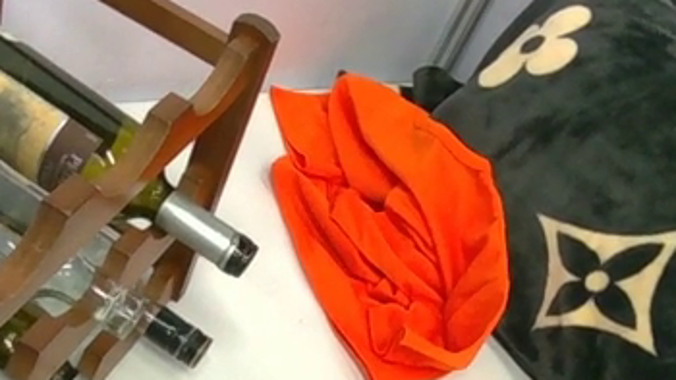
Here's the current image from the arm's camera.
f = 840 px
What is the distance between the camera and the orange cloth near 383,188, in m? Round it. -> Close to 0.83 m.
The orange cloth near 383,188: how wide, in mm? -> 197 mm wide.
